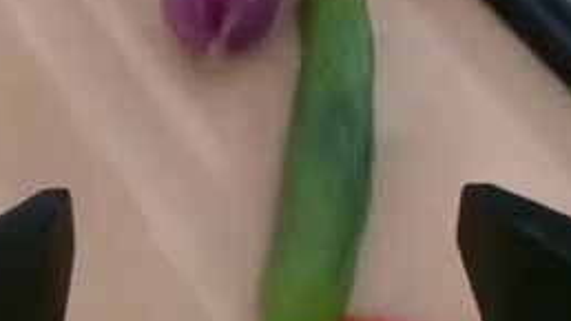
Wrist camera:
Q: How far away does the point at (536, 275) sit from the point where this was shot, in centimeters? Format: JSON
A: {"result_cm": 9.3}
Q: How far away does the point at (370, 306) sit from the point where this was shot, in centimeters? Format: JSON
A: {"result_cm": 28.9}
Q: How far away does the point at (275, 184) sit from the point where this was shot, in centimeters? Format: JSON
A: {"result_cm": 30.2}
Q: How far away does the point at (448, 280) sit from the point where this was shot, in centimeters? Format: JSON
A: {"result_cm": 29.8}
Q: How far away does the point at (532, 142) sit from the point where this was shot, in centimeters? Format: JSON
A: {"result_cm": 32.7}
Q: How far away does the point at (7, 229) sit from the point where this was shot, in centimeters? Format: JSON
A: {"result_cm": 8.5}
